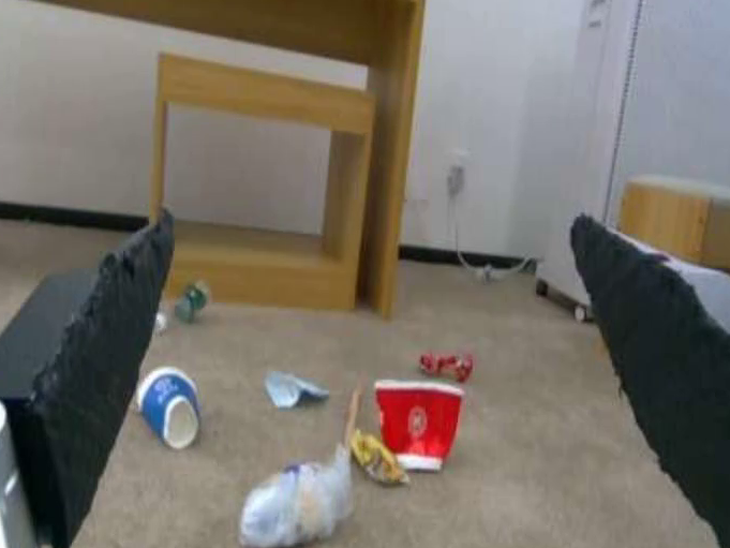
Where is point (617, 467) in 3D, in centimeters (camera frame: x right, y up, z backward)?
(48.7, -27.9, -103.7)

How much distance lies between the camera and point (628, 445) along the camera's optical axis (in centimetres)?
112.4

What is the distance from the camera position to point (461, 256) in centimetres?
230.3

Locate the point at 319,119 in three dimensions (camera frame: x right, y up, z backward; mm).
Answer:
(-126, 321, -1405)

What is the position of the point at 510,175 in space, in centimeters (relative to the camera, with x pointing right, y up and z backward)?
(64.3, 33.1, -231.6)

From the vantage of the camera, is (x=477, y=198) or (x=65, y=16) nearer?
(x=65, y=16)

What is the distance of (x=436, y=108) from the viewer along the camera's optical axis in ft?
7.098

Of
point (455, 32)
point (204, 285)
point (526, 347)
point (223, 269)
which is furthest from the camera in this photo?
point (455, 32)

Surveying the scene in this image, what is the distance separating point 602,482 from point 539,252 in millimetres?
1531

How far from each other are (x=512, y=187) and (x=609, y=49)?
64.1cm

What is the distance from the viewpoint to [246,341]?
121.3cm

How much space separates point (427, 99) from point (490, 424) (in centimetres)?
131.3

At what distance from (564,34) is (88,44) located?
194.6cm

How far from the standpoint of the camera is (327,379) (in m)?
1.120

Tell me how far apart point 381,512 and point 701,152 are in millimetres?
1667

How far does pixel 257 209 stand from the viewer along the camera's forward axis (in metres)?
1.987

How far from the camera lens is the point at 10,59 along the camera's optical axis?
1.655 meters

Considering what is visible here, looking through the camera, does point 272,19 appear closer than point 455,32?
Yes

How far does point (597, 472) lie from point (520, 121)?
1.521m

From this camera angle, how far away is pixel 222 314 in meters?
1.327

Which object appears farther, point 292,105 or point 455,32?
point 455,32

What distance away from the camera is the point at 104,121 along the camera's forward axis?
177.7 centimetres

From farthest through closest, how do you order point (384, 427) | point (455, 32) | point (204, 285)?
point (455, 32)
point (204, 285)
point (384, 427)
